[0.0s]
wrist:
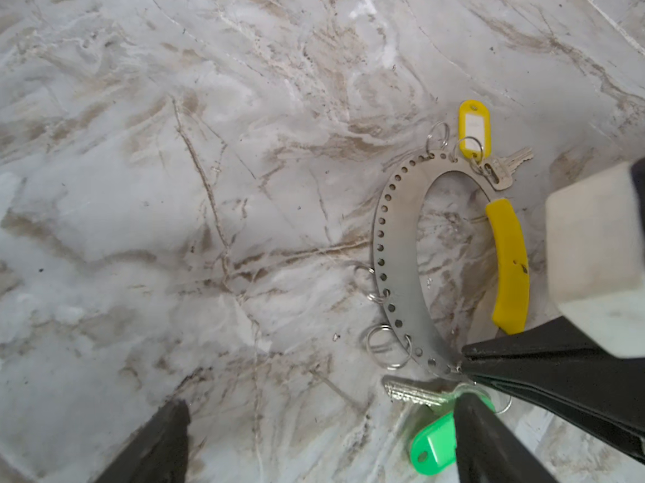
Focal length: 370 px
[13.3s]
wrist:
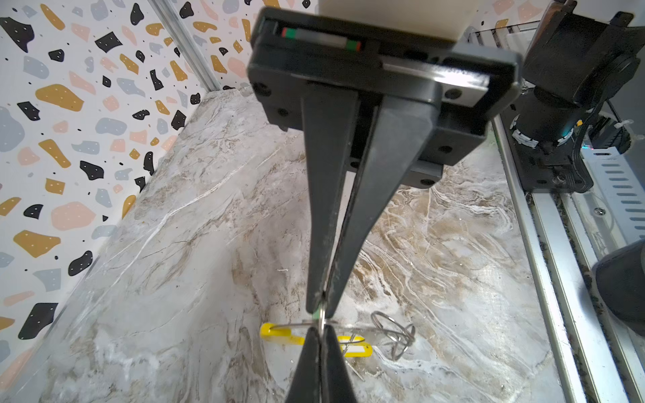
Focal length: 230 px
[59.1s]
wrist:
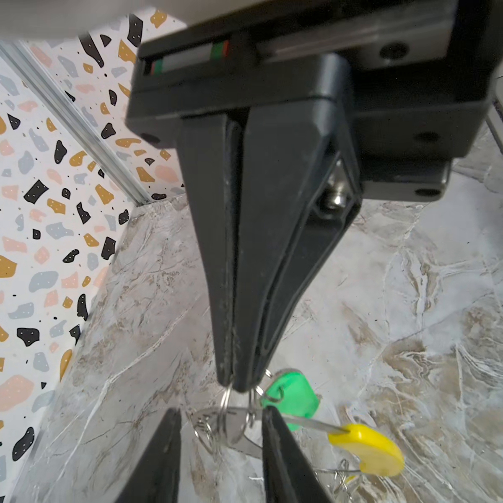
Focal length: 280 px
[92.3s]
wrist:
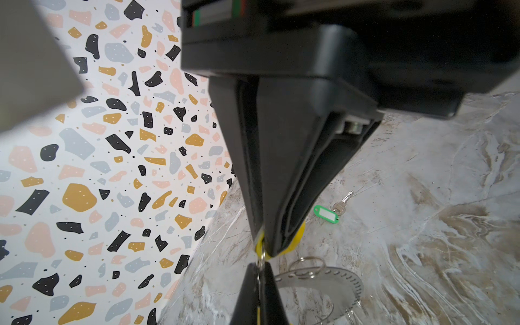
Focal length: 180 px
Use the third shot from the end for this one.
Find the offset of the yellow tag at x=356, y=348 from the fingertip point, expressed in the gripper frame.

Right by 1.9 in, down by 6.4 in and forward by 4.2 in.

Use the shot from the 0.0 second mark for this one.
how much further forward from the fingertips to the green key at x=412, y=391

2.8 in.

